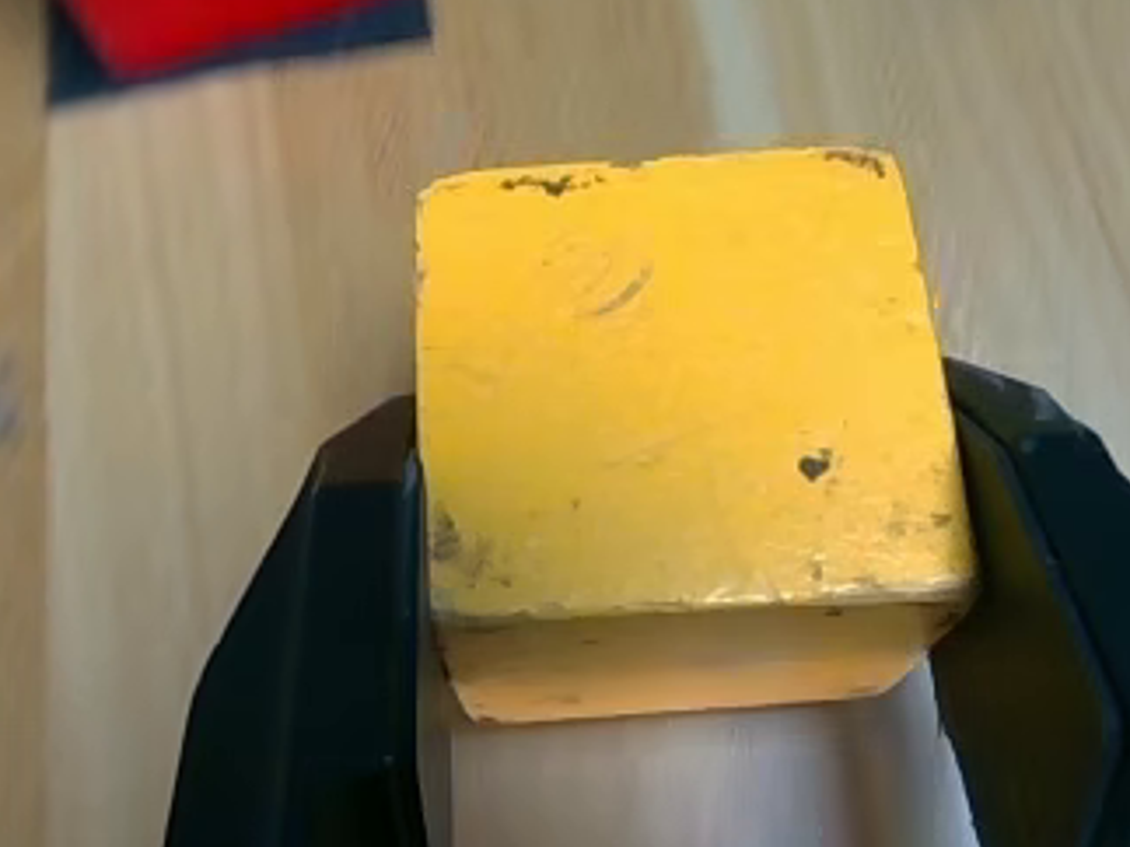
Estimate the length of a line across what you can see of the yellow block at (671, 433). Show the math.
Physical span ≈ 4.1 cm
Opposite edges: (417, 454), (950, 412)
Apparent span = √((950 − 417)² + (454 − 412)²) = 535 px
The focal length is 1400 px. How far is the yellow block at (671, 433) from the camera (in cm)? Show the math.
Depth = focal length × physical span / apparent span = 1400 × 4.1 / 535 = 10.7 cm
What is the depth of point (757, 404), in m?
0.106
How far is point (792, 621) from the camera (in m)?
0.105
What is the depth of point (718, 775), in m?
0.139
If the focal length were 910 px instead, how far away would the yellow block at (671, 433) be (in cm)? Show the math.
Depth = focal length × physical span / apparent span = 910 × 4.1 / 535 = 7.0 cm
